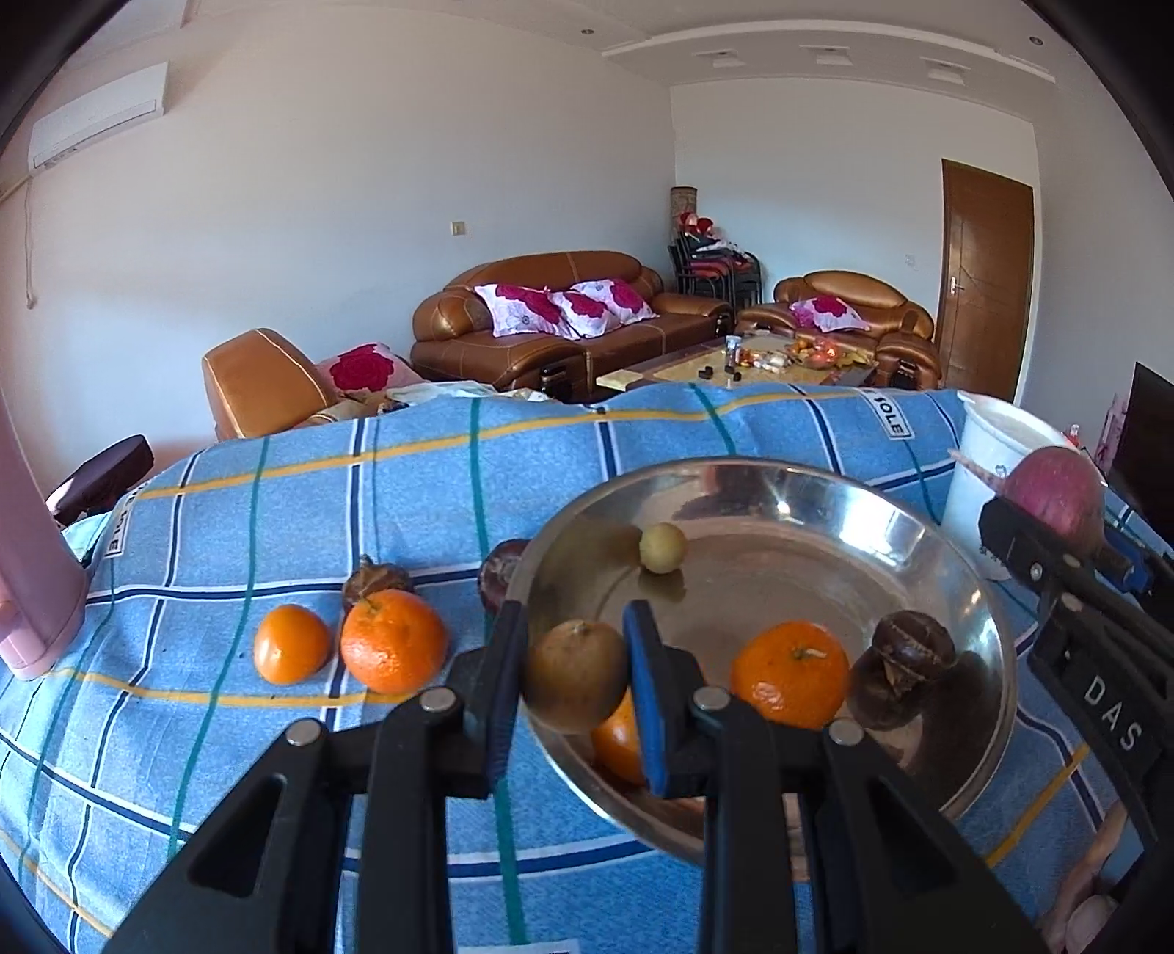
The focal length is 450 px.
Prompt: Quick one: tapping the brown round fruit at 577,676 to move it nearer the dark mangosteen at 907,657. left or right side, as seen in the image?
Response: left

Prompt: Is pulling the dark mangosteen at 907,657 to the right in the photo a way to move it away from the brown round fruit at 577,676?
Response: yes

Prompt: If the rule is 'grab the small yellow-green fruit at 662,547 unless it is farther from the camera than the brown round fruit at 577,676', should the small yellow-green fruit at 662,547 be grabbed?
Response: no

